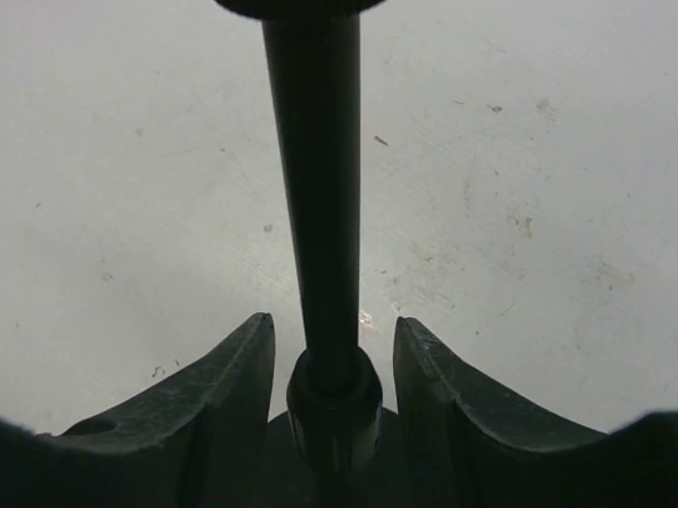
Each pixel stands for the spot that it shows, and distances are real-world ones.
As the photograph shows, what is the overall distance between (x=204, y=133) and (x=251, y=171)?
52mm

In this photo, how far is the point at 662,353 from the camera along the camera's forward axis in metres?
0.367

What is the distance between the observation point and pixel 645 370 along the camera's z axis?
1.198 ft

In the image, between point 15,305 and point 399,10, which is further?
point 399,10

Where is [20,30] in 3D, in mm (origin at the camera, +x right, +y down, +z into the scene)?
(-279, -196, 477)

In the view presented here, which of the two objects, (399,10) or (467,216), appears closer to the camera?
(467,216)

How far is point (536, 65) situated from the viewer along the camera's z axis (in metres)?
0.432

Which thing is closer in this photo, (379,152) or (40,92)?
(379,152)

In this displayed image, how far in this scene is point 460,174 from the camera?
0.412 meters

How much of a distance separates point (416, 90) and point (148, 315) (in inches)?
10.57

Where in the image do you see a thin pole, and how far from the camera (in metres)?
[314, 185], 0.095 metres

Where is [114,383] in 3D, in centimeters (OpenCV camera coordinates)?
(-16.1, 9.3, 39.0)

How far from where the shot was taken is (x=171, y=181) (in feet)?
1.407

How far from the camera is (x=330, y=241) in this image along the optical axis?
0.343 ft

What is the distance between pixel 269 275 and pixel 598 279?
0.236 meters

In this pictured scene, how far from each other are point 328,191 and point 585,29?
16.98 inches

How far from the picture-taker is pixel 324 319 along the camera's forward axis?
121mm

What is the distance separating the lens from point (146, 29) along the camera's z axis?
0.468 meters
